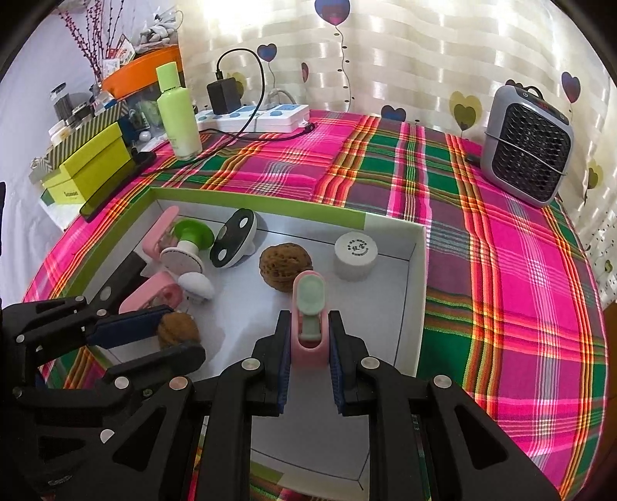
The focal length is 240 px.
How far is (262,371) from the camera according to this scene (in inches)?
2.97

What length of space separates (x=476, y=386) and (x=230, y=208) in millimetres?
207

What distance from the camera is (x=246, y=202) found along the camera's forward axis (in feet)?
0.535

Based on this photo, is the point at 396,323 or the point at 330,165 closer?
the point at 396,323

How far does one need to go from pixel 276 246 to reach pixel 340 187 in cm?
10.6

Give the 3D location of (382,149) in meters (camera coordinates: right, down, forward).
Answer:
(0.094, -0.137, 0.265)

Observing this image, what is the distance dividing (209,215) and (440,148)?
30.5 cm

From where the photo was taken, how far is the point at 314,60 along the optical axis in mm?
323

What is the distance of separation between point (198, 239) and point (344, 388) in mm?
135

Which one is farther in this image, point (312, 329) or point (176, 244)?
point (176, 244)

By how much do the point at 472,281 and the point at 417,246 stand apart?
0.189ft

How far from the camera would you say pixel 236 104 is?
1.154 feet

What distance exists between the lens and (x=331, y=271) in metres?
0.154

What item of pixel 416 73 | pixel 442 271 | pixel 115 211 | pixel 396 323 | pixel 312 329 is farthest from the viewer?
pixel 416 73

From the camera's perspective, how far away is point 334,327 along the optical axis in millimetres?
102

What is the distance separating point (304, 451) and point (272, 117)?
37.3 cm

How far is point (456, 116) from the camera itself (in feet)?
1.021

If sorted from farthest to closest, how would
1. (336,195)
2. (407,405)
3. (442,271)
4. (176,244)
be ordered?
1. (336,195)
2. (176,244)
3. (442,271)
4. (407,405)

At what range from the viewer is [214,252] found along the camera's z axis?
0.161m

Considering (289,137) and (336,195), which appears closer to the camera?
(336,195)

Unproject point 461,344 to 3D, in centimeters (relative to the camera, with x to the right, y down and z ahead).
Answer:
(9.3, 5.2, 11.5)

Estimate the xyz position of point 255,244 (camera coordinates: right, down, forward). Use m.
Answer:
(-0.038, -0.011, 0.173)

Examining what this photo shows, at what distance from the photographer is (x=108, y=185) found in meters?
0.275
